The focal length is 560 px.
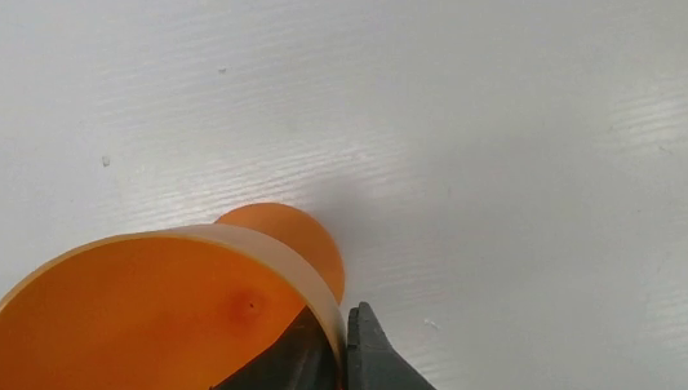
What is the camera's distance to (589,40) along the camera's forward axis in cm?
27.6

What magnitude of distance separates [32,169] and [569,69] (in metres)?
0.262

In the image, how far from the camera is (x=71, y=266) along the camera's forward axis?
13.5 cm

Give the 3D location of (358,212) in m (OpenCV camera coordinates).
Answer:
(0.007, 0.009, 0.273)

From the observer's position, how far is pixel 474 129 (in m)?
0.275

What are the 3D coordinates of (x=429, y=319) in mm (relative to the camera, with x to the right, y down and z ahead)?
(42, 62, 273)

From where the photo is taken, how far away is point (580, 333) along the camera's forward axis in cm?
27.5

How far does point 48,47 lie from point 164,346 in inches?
7.08

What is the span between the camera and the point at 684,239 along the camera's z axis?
276 millimetres

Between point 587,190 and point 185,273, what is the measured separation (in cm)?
20.4

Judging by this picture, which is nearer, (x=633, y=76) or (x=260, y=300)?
(x=260, y=300)

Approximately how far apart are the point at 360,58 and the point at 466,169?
74 mm

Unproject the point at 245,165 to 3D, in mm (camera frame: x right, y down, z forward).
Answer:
(-47, -13, 273)

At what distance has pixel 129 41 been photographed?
27.2cm

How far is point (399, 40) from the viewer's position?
275mm

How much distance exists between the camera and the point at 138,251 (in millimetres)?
148

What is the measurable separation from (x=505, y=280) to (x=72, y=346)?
20.2 centimetres

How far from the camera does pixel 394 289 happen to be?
10.76 inches

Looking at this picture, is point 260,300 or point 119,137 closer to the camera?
point 260,300

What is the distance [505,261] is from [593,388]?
0.266ft

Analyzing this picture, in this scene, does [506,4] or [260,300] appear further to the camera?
[506,4]
